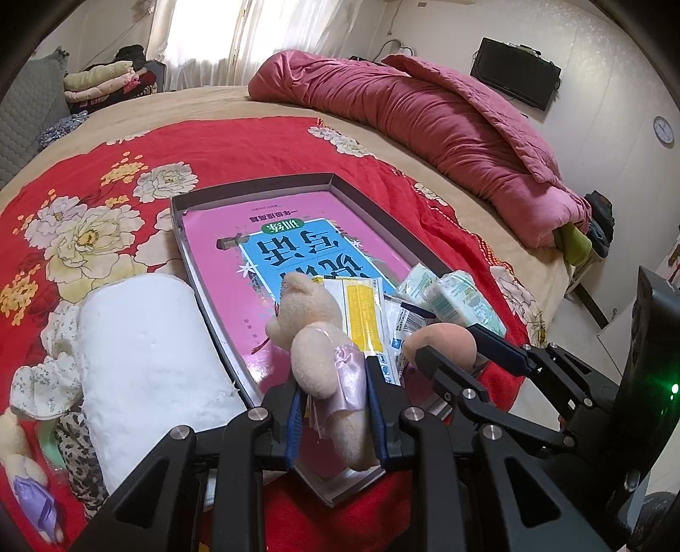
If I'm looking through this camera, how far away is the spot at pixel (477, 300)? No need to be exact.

8in, roughly.

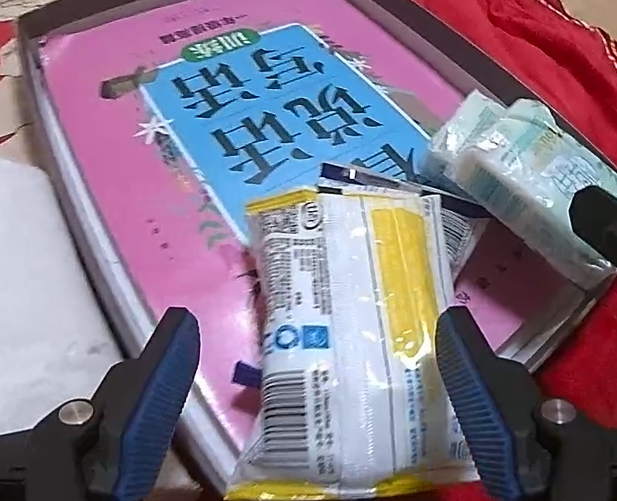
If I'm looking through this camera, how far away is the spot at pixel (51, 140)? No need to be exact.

8in, roughly.

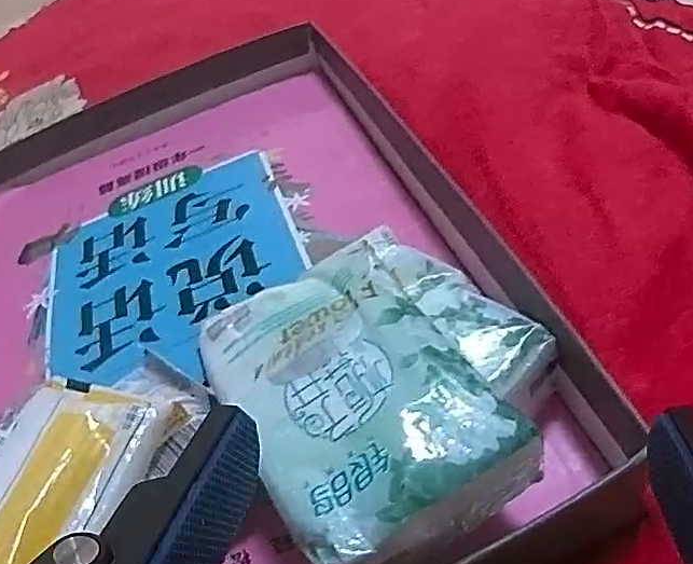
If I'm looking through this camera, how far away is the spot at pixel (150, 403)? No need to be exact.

7in, roughly.

